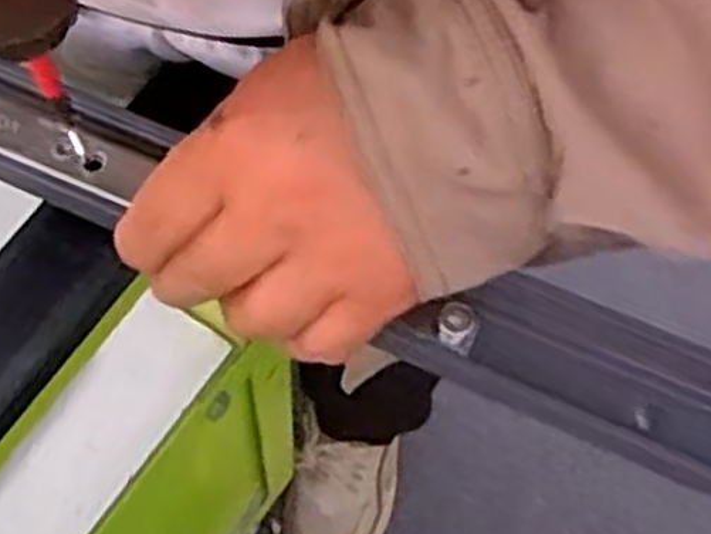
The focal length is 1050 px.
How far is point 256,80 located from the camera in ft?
1.006

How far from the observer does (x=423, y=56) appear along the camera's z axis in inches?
11.55

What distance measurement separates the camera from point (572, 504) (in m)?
1.259

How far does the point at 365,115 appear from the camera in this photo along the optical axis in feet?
0.959

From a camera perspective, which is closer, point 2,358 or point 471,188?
point 471,188

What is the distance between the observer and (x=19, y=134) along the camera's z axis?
355 millimetres

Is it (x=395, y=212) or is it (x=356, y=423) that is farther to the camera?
(x=356, y=423)

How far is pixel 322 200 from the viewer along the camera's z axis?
29.1 centimetres

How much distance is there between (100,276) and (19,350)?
0.128 feet

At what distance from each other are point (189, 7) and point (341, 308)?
0.104 metres

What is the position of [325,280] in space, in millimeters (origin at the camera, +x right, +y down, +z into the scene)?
(-9, 4, 305)

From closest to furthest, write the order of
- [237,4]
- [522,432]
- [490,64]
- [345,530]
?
[490,64]
[237,4]
[345,530]
[522,432]

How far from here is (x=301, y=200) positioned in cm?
29.1

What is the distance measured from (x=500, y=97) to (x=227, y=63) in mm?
122

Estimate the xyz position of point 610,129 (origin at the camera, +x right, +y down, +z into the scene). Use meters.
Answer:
(0.069, -0.038, 0.297)

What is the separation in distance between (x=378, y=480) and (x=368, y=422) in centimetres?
6.2

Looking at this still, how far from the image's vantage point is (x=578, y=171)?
303 millimetres

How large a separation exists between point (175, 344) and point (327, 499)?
54.0 centimetres

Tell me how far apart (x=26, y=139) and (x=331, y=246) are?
0.127 meters

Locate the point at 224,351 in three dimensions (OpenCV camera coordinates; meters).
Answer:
(-0.077, 0.049, 0.616)

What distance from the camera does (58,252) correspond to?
1.250ft

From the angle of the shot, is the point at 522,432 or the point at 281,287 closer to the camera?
the point at 281,287

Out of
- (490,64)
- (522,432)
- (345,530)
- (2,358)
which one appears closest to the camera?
(490,64)
